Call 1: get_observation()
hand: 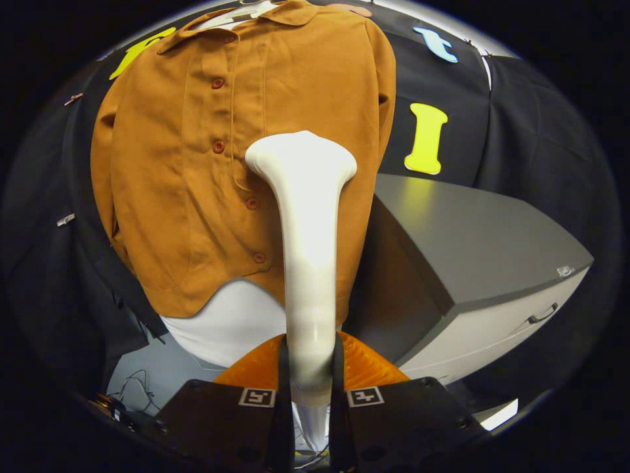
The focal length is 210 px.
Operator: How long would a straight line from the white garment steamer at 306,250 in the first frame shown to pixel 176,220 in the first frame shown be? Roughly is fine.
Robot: 206 millimetres
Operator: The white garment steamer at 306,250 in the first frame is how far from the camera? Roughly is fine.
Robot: 126 millimetres
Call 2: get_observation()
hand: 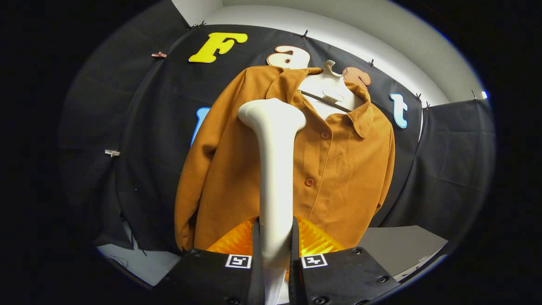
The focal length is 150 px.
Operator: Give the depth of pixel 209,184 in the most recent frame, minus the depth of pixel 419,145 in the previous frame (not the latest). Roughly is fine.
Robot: -377 millimetres
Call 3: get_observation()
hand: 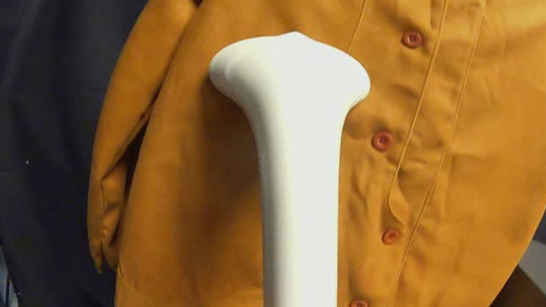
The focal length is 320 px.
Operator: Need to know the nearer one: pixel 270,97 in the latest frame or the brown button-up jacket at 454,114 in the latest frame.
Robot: pixel 270,97 in the latest frame
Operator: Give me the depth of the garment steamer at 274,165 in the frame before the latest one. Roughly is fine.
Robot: 126 millimetres
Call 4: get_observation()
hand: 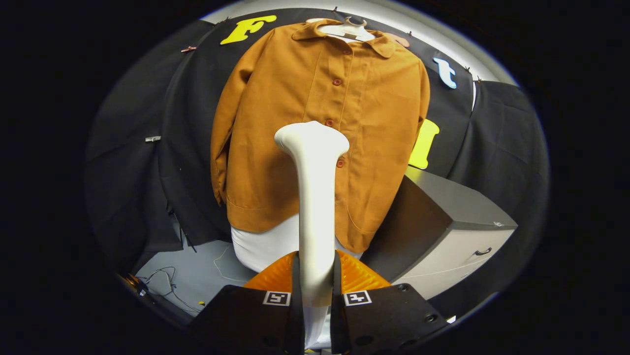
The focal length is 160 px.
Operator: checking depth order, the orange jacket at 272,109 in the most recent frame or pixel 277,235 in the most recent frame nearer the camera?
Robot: the orange jacket at 272,109 in the most recent frame
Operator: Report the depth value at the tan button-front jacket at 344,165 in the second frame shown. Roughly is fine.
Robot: 259 millimetres
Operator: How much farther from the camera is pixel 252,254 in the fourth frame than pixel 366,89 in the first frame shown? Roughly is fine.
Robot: 187 millimetres
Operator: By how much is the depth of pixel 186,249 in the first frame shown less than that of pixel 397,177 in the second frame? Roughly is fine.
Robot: 458 millimetres
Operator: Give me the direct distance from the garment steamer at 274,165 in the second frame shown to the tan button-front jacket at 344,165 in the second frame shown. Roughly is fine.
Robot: 189 millimetres
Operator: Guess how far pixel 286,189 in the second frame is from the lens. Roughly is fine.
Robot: 122 millimetres
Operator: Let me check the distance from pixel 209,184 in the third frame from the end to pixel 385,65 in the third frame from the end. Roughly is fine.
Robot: 1371 millimetres
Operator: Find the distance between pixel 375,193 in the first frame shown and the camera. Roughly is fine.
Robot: 249 millimetres
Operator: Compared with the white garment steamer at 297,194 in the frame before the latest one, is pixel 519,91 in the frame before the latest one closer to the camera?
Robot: no
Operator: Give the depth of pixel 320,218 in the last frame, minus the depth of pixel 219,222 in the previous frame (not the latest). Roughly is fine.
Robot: -128 millimetres
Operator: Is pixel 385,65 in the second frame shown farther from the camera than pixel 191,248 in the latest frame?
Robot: no
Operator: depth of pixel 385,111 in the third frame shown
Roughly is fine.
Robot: 233 millimetres
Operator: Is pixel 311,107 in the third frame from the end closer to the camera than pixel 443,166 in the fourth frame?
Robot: yes
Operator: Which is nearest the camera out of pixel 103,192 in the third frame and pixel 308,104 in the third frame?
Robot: pixel 308,104 in the third frame
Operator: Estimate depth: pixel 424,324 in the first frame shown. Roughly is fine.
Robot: 124 millimetres
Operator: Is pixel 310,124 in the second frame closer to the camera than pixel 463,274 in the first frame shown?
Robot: no
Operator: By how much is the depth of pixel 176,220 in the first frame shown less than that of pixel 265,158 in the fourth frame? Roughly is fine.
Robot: 54 millimetres
